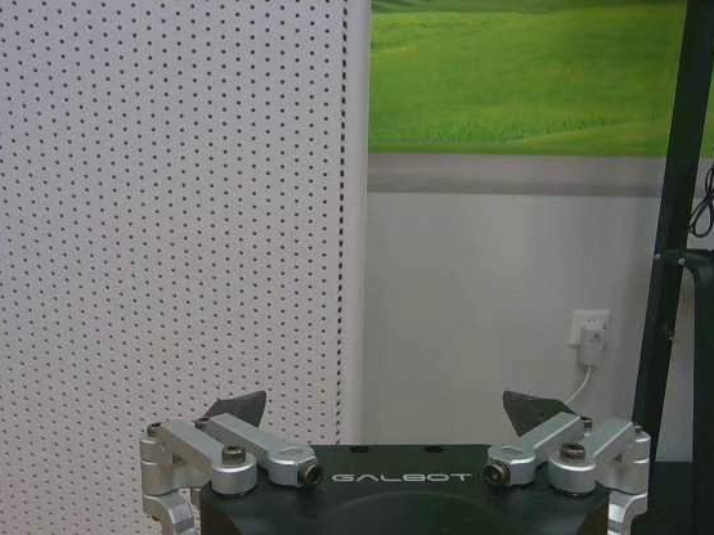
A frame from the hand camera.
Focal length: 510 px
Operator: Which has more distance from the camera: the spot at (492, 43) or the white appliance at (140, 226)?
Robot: the spot at (492, 43)
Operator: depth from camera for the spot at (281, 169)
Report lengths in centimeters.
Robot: 60.2 centimeters
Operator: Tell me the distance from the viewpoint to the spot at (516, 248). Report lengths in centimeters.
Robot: 112.9 centimeters
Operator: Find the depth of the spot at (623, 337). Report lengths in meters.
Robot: 1.151 meters
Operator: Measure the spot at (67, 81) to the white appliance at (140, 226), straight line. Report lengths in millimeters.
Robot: 183 millimeters
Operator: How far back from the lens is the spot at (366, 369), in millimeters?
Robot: 1186 millimeters
